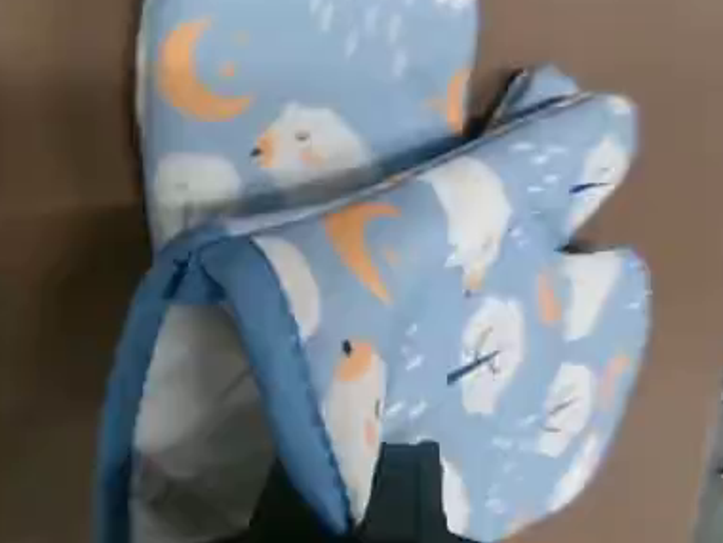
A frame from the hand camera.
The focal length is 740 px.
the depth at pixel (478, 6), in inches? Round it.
Around 10 in

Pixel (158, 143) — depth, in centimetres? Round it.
Around 18 cm

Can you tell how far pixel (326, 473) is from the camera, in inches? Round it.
Around 5 in

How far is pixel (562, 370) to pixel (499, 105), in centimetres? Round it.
Around 10 cm

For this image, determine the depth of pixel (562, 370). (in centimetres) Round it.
Around 28 cm

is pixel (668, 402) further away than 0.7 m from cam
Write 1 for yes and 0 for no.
0

